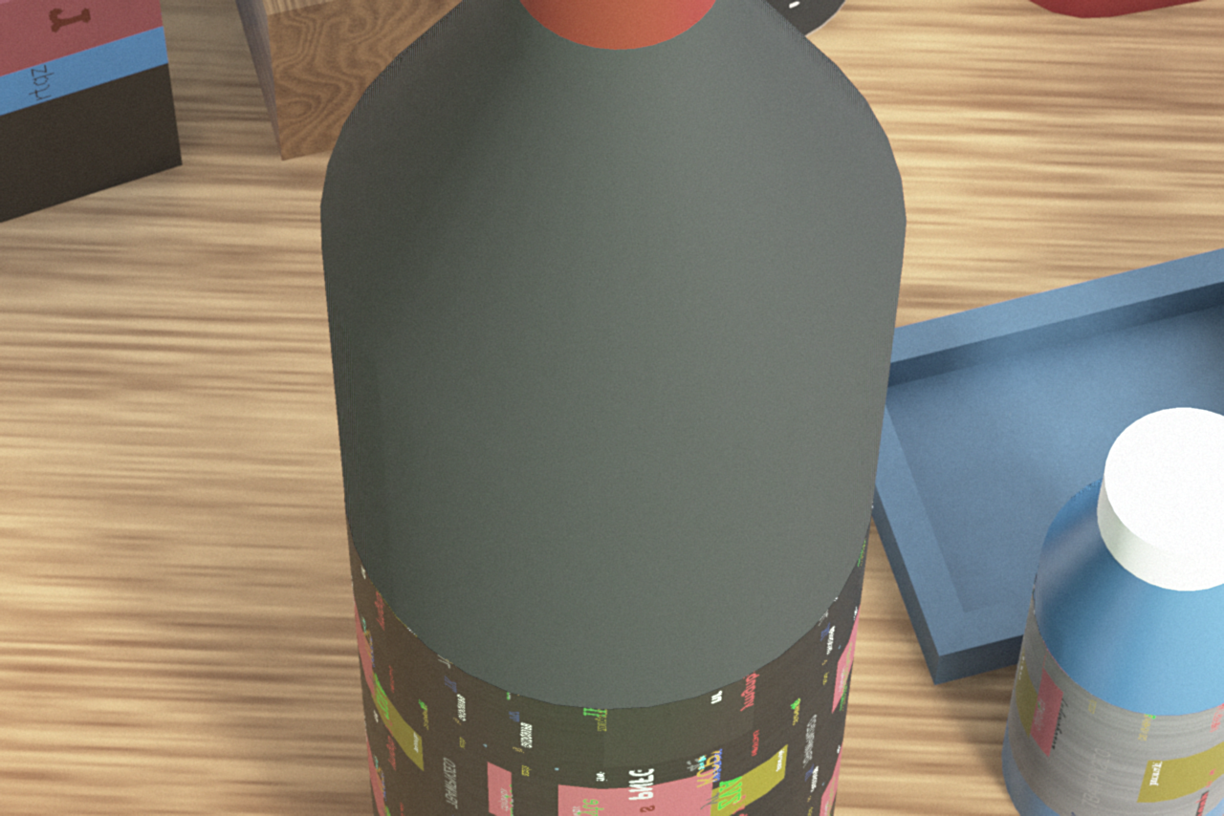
the surface at [973, 547]–the surface at [1102, 462] distance:
1.4 inches
range to the surface at [22, 118]:
34.4 inches
Euclidean distance the surface at [679, 722] to the surface at [22, 118]:
10.3 inches
deeper object, the surface at [379, 309] vs the surface at [973, 547]:
the surface at [973, 547]
camera depth of the surface at [1102, 462]:
34.3 inches
the surface at [39, 154] depth:
34.9 inches
the surface at [679, 722] distance from lens:
26.7 inches
the surface at [766, 237] distance to camera:
23.4 inches
